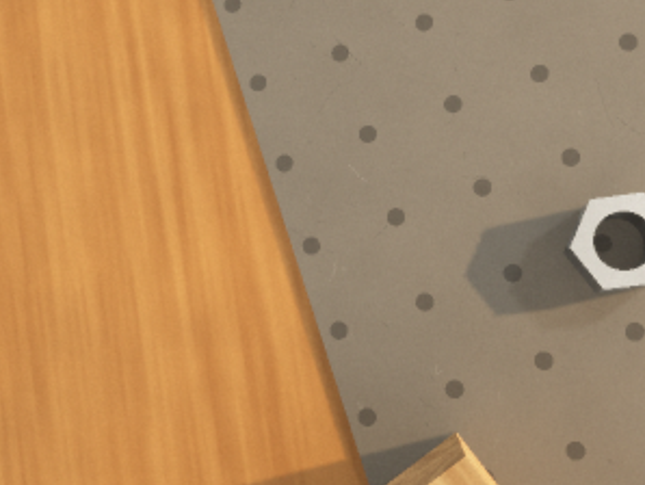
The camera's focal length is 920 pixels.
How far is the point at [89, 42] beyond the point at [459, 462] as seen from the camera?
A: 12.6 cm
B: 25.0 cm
A

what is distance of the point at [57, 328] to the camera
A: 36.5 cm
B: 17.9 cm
A

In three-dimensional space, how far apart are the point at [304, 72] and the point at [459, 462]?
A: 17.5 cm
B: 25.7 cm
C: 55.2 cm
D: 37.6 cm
A

